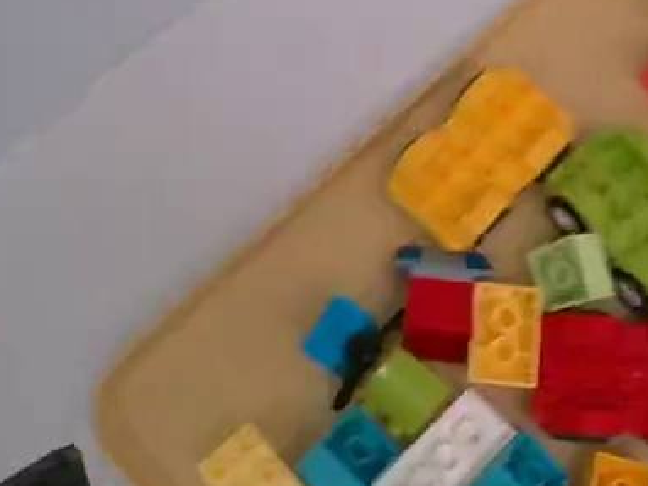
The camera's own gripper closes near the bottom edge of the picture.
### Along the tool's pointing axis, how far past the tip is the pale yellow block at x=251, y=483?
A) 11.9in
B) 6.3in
B

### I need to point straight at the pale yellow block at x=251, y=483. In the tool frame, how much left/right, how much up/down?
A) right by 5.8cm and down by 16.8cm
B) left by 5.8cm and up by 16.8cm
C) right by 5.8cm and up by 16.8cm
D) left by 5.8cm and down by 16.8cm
D

